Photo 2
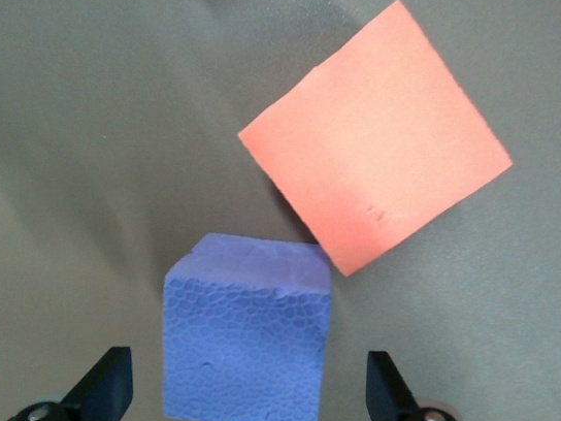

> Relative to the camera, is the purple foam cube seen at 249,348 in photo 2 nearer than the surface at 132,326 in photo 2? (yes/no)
yes
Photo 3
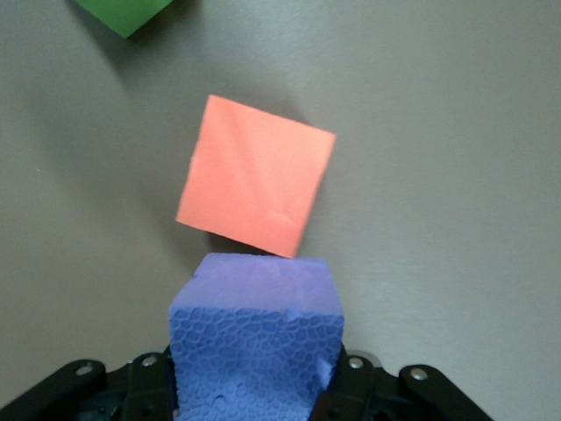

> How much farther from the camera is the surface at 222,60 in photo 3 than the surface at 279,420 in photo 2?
6.1 cm
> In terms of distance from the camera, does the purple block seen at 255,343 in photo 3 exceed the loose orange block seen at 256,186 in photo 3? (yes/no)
no
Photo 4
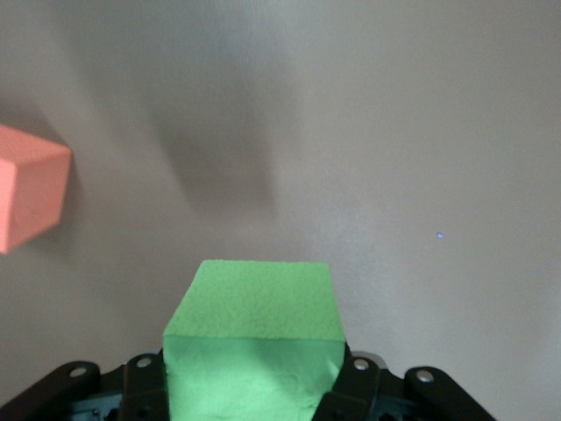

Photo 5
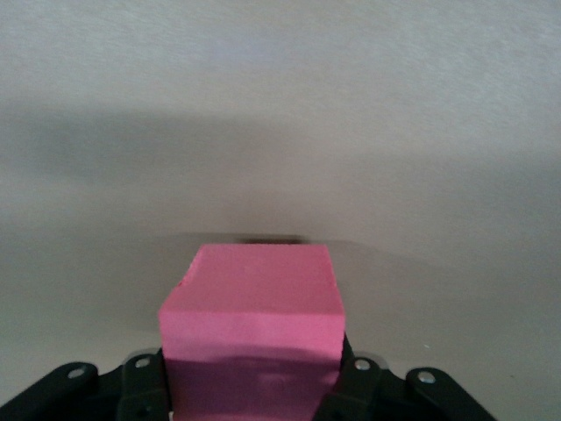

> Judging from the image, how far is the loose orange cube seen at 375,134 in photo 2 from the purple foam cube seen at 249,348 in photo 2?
8.4 cm
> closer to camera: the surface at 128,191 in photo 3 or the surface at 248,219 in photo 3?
the surface at 248,219 in photo 3
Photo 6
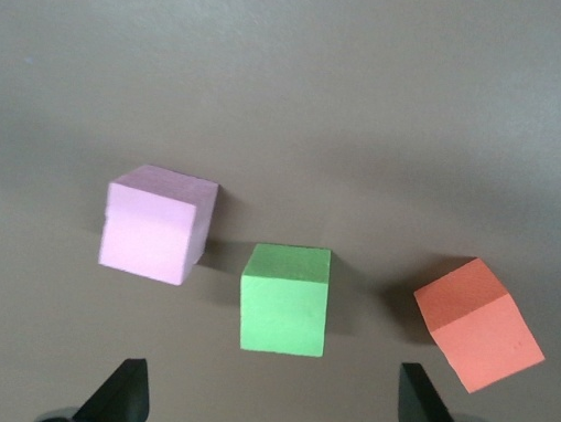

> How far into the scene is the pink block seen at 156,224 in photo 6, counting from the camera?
29.1 cm
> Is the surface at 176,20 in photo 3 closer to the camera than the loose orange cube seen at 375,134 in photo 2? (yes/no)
no
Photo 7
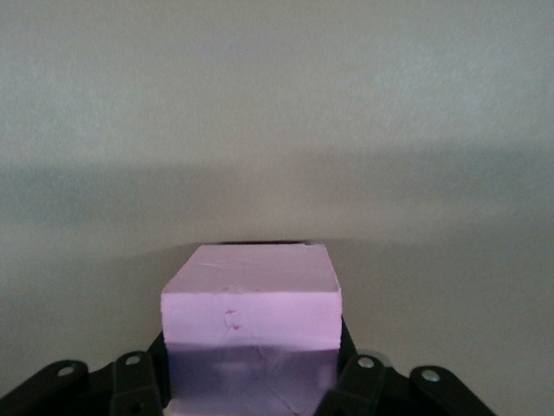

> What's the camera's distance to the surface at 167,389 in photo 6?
40.4 cm
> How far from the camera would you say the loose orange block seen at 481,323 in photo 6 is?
28.8 cm
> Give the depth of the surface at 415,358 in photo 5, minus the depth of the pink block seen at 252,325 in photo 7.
8.7 cm
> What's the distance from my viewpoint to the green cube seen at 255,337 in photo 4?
10.9 cm
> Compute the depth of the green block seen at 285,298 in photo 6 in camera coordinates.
29.8 cm
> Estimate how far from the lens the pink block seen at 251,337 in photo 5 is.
11.7 cm
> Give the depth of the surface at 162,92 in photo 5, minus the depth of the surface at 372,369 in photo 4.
4.9 cm
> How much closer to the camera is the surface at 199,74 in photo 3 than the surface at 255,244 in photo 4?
7.7 cm
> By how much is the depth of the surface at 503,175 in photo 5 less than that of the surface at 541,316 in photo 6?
17.9 cm
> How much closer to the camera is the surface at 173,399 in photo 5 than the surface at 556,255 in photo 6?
20.4 cm
